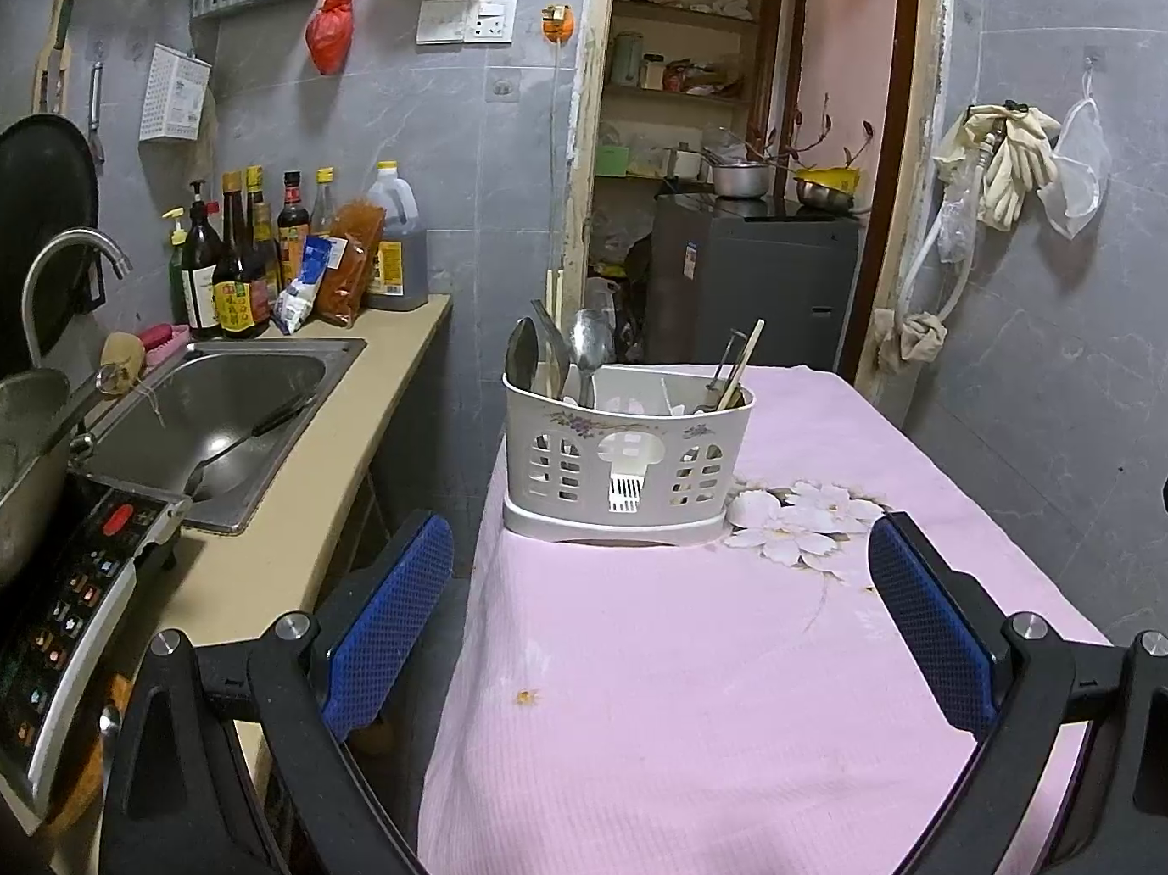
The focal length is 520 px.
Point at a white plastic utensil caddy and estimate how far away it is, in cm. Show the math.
Pixel: (619, 473)
Opposite edges: (506, 451), (737, 456)
Apparent span = sqrt((737 - 506)^2 + (456 - 451)^2) = 231 px
Actual span ≈ 17.5 cm
Depth = focal length * actual span / apparent span = 520 * 17.5 / 231 = 39.4 cm
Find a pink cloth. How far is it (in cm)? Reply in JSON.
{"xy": [709, 710], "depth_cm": 27.0}
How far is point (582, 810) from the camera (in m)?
0.199
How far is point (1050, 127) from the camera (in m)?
0.678
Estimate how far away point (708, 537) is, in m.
0.423
